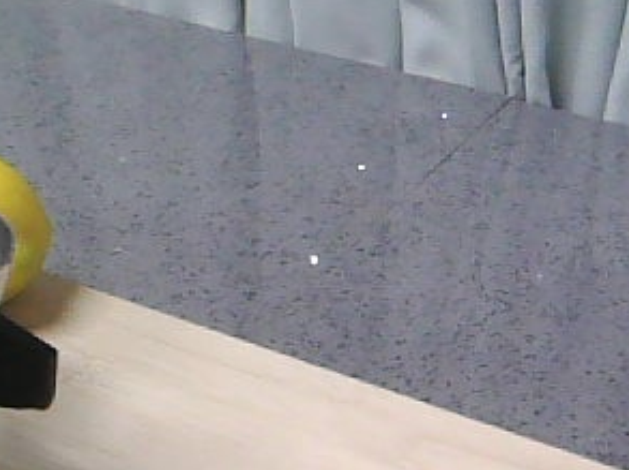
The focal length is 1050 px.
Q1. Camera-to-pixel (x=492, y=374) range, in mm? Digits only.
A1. 421

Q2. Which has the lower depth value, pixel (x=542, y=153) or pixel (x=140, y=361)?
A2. pixel (x=140, y=361)

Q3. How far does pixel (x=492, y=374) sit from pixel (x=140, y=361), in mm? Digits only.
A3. 139

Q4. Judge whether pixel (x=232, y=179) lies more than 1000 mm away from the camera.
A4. No.

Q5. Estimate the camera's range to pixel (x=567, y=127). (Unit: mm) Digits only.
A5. 625

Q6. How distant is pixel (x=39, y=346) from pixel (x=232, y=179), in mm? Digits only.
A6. 287

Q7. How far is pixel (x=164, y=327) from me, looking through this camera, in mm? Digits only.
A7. 419

